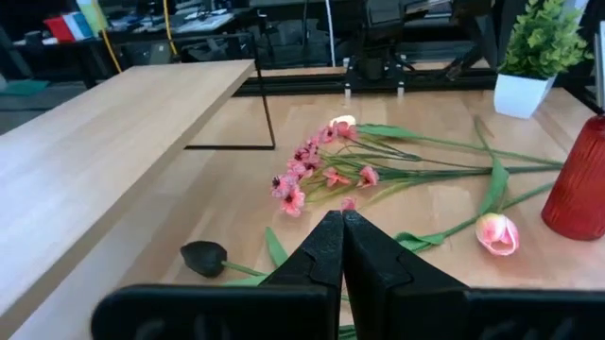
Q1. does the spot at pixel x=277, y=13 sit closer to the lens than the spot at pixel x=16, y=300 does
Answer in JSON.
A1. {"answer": false}

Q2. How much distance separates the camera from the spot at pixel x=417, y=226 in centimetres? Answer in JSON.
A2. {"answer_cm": 33.8}

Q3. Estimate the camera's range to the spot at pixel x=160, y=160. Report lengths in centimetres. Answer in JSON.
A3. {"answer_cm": 23.2}

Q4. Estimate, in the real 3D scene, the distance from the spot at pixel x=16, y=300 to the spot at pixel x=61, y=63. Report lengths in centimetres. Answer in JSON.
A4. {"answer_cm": 420.8}

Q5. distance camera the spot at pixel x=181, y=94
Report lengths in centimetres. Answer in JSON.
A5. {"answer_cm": 33.3}

